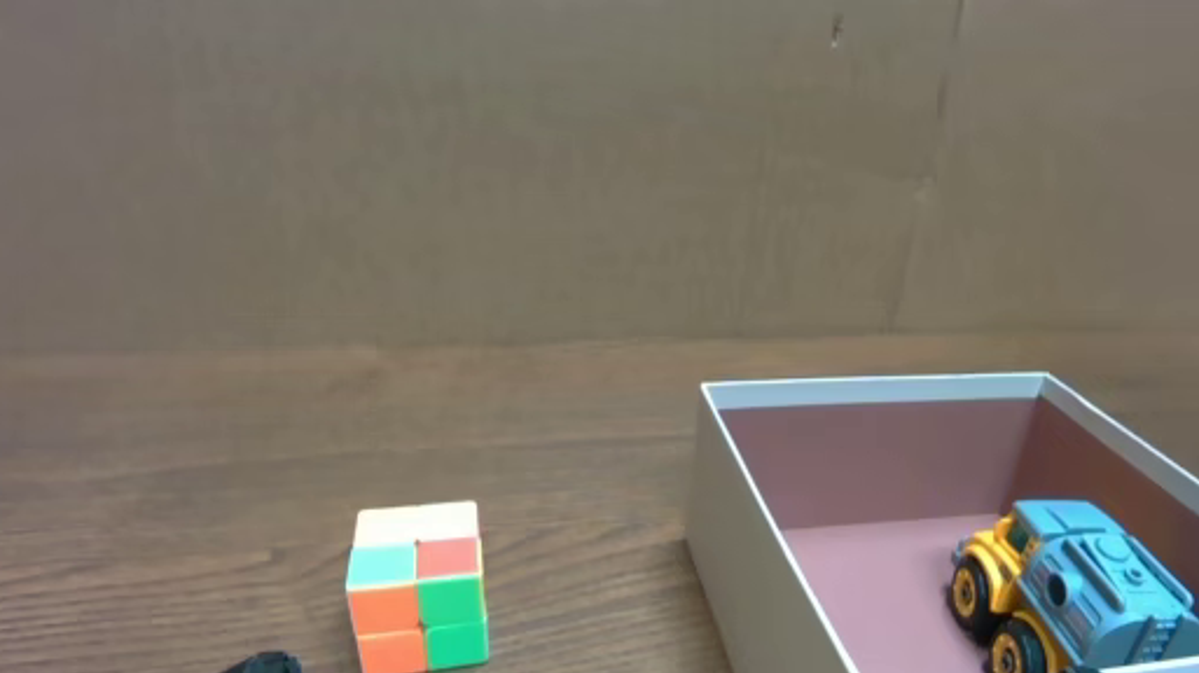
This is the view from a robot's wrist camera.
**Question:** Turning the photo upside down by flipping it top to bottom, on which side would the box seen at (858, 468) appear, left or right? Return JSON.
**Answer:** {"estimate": "right"}

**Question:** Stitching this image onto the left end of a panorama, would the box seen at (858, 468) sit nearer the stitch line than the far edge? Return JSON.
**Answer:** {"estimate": "yes"}

